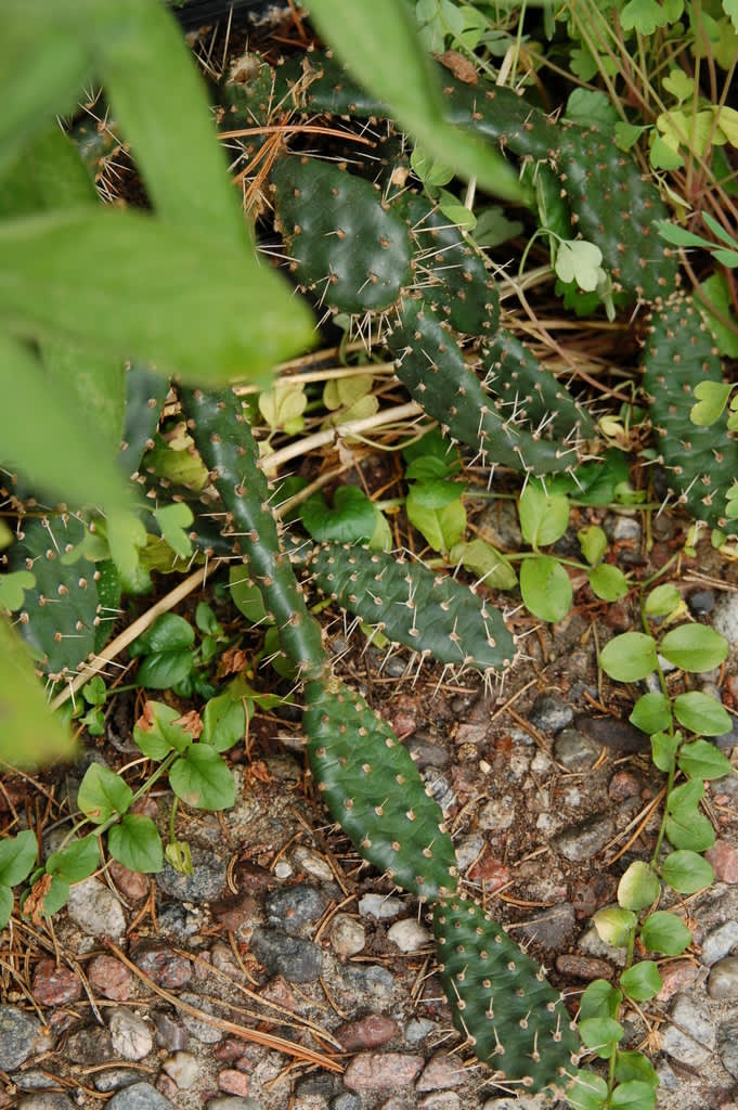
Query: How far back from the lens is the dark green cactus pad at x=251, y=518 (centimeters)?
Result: Maybe 61.3 cm.
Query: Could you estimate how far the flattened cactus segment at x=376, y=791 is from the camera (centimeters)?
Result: Maybe 61.9 cm.
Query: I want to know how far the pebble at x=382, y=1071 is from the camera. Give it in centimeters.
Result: It's roughly 61.7 cm from the lens.
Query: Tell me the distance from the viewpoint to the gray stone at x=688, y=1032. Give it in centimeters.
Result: The gray stone at x=688, y=1032 sits about 63.4 cm away.
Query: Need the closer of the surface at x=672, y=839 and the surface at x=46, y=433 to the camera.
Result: Pretty sure it's the surface at x=46, y=433.
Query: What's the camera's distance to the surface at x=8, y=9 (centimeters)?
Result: 36.6 cm.
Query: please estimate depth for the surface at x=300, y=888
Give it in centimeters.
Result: About 64.7 cm from the camera.
